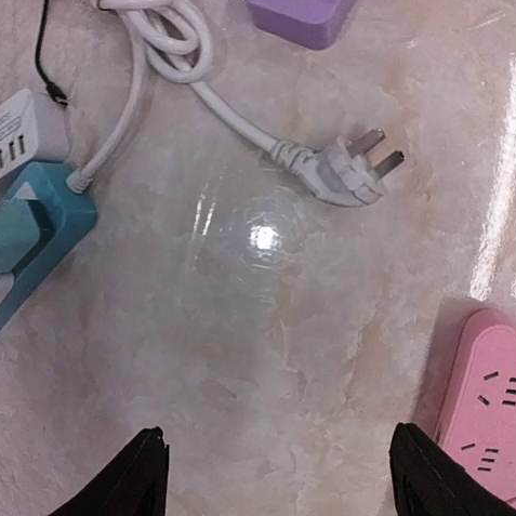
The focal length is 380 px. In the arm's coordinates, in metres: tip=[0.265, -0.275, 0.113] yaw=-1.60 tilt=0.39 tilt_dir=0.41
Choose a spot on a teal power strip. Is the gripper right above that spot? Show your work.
Teal power strip: pixel (70, 213)
Going straight down, the gripper lands at: (311, 329)
Offset right in the image ≈ -0.129 m
Offset up in the image ≈ 0.067 m
Image right, in the arm's axes = (cos(yaw), sin(yaw)) = (cos(-1.60), sin(-1.60)) = (-0.029, -1.000)
Image up, in the arm's axes = (-sin(yaw), cos(yaw)) = (1.000, -0.029)
Move = offset right · image right + offset up · image up = -0.129 · (-0.029, -1.000) + 0.067 · (1.000, -0.029) = (0.071, 0.127) m
Goal = tip + move = (0.265, -0.275) + (0.071, 0.127) = (0.336, -0.148) m
Distance to move = √(0.071² + 0.127²) = 0.145 m
Lined up (within 0.02 m)? 0.145 ≥ 0.02, so no
